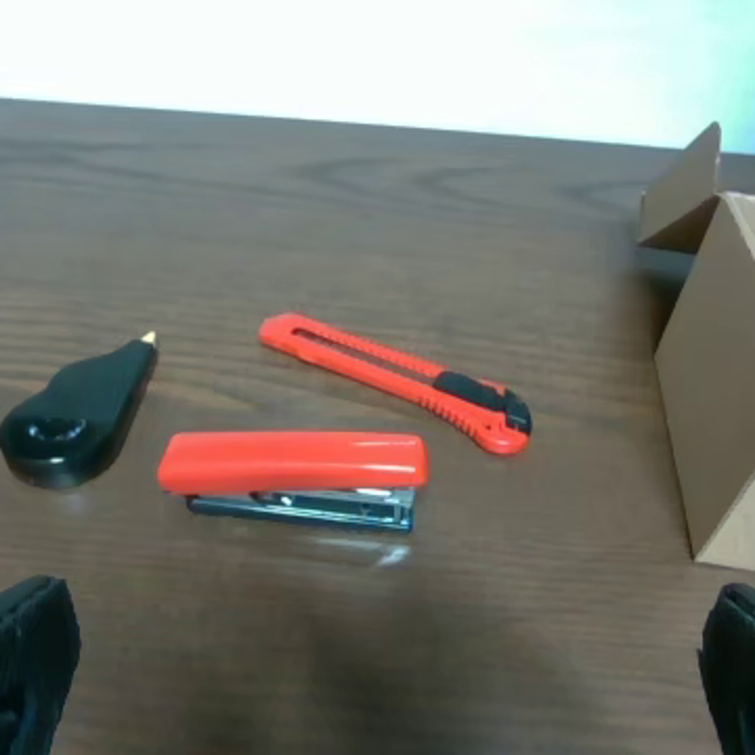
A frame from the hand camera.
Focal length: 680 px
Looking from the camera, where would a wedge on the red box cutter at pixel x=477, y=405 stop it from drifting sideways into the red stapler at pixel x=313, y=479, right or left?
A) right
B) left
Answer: B
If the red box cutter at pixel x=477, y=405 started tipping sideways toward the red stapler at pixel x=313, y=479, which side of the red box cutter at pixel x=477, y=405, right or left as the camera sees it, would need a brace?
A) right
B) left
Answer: B
